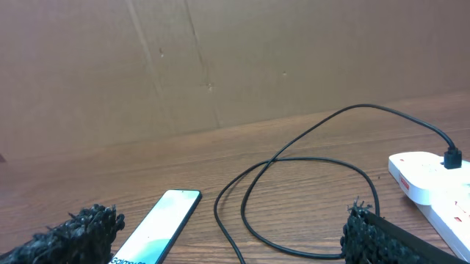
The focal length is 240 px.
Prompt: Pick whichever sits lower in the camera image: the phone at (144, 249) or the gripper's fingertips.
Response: The phone at (144, 249) is lower in the camera image.

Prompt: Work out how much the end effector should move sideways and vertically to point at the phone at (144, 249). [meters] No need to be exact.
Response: Roughly 0.12m to the left and 0.21m down.

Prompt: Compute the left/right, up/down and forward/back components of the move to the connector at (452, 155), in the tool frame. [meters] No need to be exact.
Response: Shift 0.24m to the right, 0.06m down and 0.15m forward.

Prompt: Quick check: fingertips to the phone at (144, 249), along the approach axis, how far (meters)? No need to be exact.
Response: About 0.16m along the axis.

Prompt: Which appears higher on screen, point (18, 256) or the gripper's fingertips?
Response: The gripper's fingertips are higher in the picture.

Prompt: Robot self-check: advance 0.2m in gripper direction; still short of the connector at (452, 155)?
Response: no

